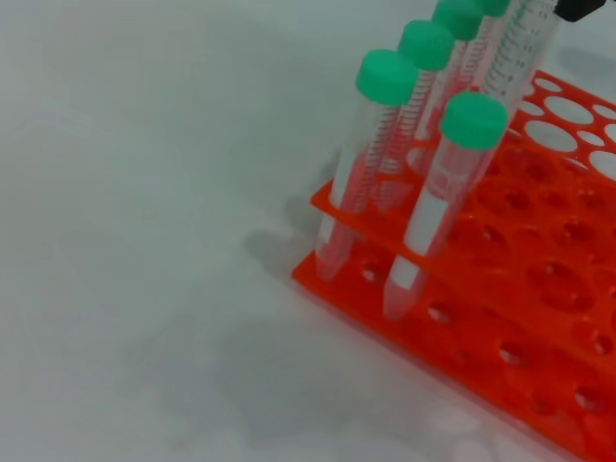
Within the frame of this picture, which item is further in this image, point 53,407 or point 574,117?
point 574,117

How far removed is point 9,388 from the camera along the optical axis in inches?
9.70

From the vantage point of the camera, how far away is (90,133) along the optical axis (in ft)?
1.173

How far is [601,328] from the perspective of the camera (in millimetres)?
256

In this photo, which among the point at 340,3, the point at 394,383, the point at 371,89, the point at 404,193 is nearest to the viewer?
the point at 371,89

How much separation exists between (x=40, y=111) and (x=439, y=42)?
219 millimetres

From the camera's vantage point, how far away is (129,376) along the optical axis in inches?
10.21

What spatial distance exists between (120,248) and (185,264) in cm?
3.0

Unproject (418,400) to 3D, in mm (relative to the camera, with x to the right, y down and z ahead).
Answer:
(45, 70, 278)

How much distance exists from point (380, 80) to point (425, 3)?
0.373 m

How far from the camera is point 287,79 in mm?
437

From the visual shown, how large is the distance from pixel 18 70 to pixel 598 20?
503mm

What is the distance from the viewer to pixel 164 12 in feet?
1.527

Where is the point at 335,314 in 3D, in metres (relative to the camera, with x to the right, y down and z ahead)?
(0.012, 0.037, 0.302)

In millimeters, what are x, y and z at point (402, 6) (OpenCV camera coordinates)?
(78, -186, 558)

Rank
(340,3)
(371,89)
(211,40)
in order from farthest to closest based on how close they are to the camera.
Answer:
1. (340,3)
2. (211,40)
3. (371,89)

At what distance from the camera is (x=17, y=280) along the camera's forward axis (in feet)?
0.923

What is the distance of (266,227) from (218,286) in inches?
1.83

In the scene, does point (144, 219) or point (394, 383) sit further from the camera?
point (144, 219)

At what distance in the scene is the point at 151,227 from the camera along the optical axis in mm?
318

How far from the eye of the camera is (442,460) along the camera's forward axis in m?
0.260

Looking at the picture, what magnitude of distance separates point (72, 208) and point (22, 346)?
78 mm

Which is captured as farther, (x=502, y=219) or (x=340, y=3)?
(x=340, y=3)
